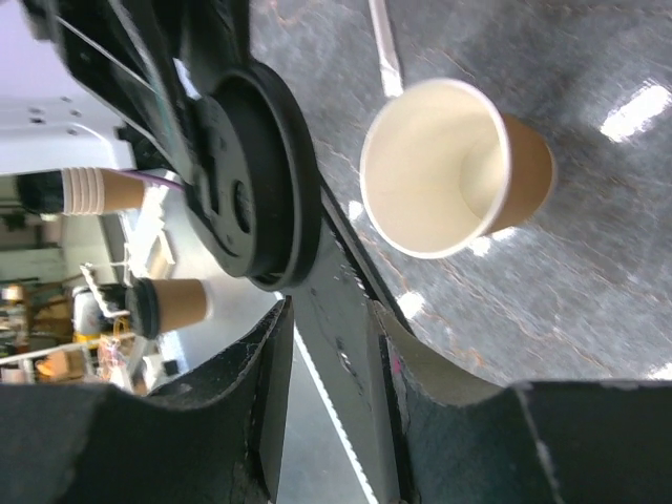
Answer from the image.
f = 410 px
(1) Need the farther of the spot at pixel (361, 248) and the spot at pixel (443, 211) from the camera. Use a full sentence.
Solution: Of the spot at pixel (361, 248) and the spot at pixel (443, 211), the more remote from the camera is the spot at pixel (361, 248).
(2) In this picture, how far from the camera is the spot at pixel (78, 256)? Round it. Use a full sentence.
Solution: From the viewpoint of this photo, the spot at pixel (78, 256) is 463 centimeters away.
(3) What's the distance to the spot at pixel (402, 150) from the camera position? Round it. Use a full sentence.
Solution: Looking through the camera, the spot at pixel (402, 150) is about 24 centimeters away.
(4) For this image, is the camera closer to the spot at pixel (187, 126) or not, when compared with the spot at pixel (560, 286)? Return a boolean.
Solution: True
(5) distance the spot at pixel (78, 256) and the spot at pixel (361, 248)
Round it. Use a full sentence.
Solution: The distance separating the spot at pixel (78, 256) and the spot at pixel (361, 248) is roughly 517 centimeters.
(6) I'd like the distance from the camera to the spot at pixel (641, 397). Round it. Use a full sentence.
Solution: Measured from the camera, the spot at pixel (641, 397) is 3 centimeters away.
